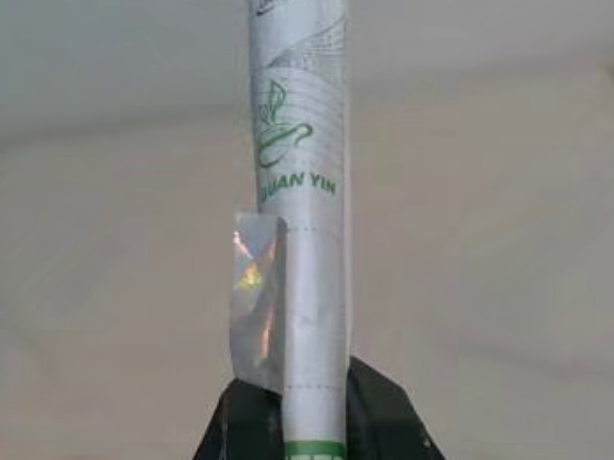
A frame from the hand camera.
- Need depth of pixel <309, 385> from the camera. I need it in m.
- 0.087 metres
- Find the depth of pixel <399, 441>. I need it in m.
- 0.080 metres
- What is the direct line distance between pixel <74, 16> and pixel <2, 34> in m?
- 0.095 metres
